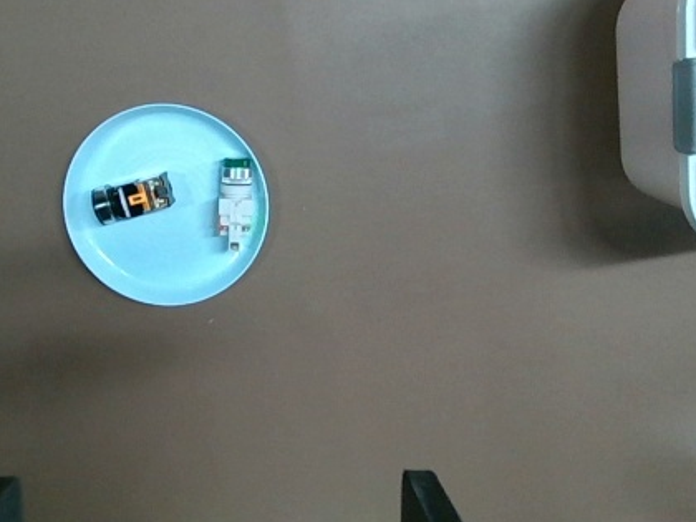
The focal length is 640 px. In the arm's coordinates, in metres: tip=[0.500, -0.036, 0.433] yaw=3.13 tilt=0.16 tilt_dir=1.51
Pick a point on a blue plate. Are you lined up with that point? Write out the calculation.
Blue plate: pixel (168, 261)
Spot straight below the gripper: (248, 198)
Gap right in the picture: about -0.077 m
Gap up in the picture: about -0.063 m
Picture right, in the arm's axes = (cos(yaw), sin(yaw)) = (cos(3.13), sin(3.13)) = (-1.000, 0.012)
Picture up, in the arm's axes = (-sin(yaw), cos(yaw)) = (-0.012, -1.000)
Move = gap right * picture right + gap up * picture up = -0.077 * (-1.000, 0.012) + (-0.063) * (-0.012, -1.000) = (0.078, 0.062) m
New position = tip + move = (0.500, -0.036) + (0.078, 0.062) = (0.578, 0.026) m
Length of the move = sqrt(0.078^2 + 0.062^2) = 0.100 m
Lined up (within 0.02 m)? 0.100 >= 0.02, so no
